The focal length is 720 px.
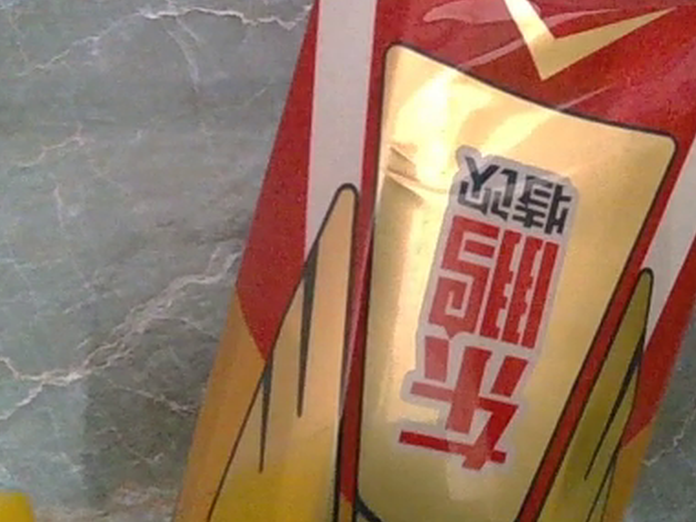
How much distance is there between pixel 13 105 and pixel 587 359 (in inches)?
4.70

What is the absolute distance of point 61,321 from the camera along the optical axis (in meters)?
0.147

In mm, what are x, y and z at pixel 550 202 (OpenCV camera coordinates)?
(25, -7, 87)

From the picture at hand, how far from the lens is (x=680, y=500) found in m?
0.156

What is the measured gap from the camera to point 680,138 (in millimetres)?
90

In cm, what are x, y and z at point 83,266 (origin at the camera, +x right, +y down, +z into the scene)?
(-5.3, 0.1, 14.7)

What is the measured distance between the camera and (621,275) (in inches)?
3.52

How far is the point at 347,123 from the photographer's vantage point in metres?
0.088

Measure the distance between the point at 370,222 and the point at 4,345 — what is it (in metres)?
0.096

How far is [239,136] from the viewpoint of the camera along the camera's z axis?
0.148 m

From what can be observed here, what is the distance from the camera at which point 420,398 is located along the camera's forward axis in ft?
0.281

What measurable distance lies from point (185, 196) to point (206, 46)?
3.1cm

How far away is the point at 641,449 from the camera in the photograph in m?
0.103

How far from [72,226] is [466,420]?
9.5 cm

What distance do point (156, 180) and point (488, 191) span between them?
83mm

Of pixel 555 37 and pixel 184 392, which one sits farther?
pixel 184 392

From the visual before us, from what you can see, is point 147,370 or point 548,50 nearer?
point 548,50

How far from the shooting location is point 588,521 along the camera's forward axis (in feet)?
0.311

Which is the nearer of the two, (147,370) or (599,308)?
(599,308)

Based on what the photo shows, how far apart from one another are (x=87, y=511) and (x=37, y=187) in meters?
0.066

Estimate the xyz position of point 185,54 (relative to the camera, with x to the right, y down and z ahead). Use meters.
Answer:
(-0.033, -0.042, 0.146)
